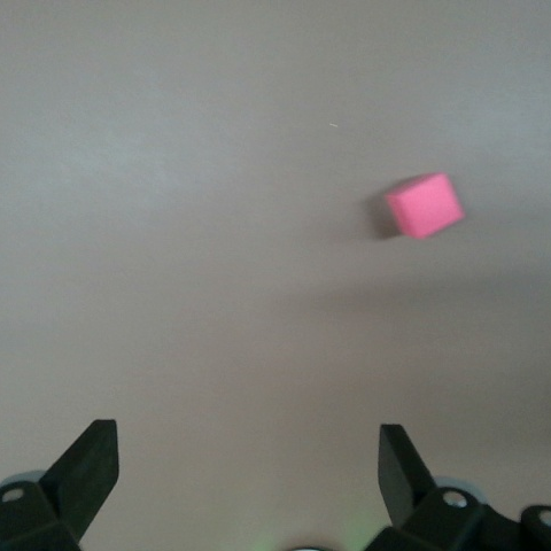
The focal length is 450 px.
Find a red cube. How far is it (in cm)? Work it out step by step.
Location: (424, 206)
Opposite edges: (396, 220), (454, 191)
Size in the image = √((454 − 396)² + (220 − 191)²) = 65 px
Real size ≈ 7.5 cm
Distance from the camera = focal length × real size / size in the image = 450 × 7.5 / 65 = 51.9 cm
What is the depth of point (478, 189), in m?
0.58
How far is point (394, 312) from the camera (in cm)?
62.0
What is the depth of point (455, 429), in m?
0.66
